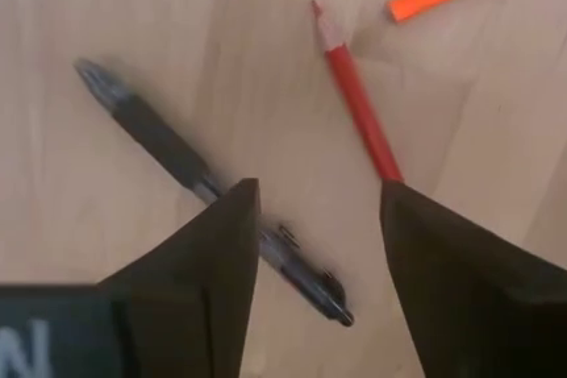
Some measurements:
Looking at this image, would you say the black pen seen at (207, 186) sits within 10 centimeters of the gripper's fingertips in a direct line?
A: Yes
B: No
A: Yes
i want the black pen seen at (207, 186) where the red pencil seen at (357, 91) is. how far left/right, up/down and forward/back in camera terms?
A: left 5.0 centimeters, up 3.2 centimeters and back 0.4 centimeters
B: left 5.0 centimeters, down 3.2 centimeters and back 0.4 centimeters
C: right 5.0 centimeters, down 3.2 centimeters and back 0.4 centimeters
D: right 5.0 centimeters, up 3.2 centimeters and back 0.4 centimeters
D: right 5.0 centimeters, up 3.2 centimeters and back 0.4 centimeters
